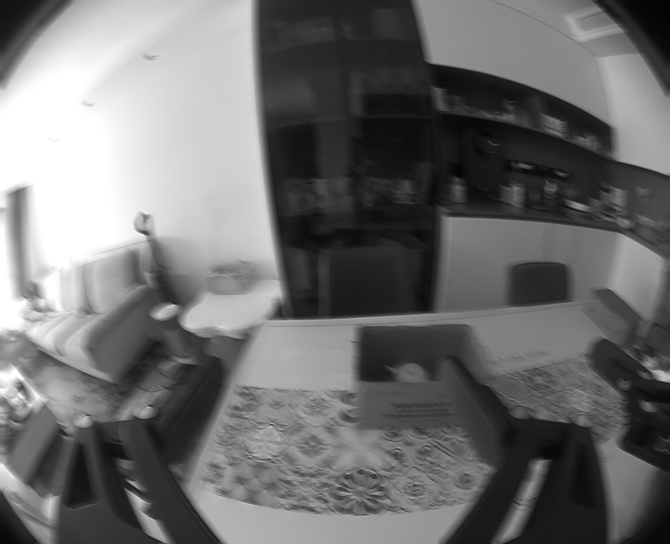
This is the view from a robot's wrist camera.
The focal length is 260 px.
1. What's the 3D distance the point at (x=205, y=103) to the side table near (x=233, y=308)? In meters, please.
1.42 metres
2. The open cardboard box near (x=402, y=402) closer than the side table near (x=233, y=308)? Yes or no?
Yes
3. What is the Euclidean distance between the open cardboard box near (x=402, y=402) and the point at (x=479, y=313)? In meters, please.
0.53 metres
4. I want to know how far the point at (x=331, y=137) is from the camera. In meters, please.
1.08 metres
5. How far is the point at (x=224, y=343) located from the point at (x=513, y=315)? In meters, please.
1.50 metres
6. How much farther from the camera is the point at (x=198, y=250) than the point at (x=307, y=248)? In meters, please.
0.33 metres
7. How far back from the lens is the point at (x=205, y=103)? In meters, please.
1.28 metres
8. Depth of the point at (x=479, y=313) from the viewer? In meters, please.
0.75 metres
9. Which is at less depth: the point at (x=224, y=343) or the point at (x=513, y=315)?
The point at (x=513, y=315)
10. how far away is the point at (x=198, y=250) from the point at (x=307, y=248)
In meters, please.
0.93 metres
